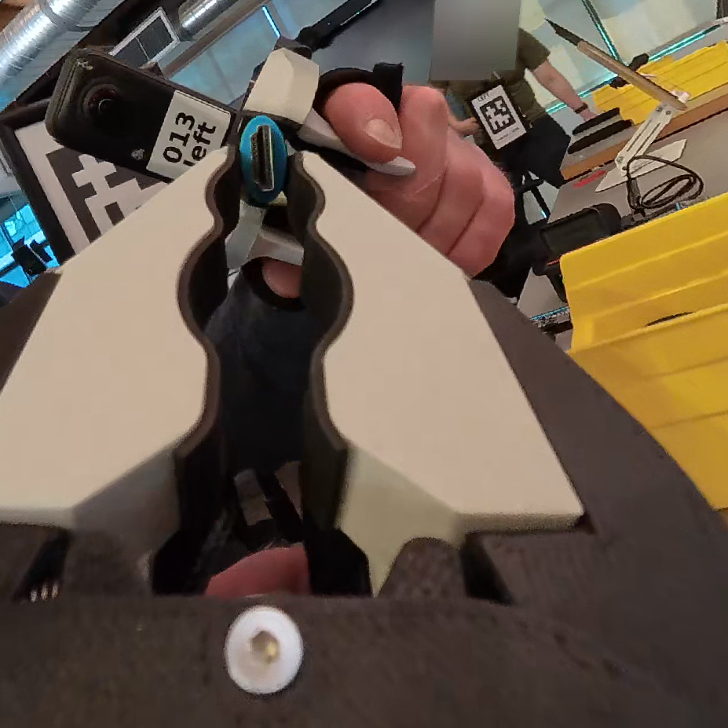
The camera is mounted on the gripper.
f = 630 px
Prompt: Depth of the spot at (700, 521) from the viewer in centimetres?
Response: roughly 7.5 centimetres

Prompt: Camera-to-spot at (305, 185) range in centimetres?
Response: roughly 11.4 centimetres

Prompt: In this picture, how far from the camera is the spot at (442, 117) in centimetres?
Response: roughly 22.3 centimetres

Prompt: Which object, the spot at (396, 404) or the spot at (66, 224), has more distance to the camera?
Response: the spot at (66, 224)

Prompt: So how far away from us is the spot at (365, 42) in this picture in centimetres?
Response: roughly 347.8 centimetres

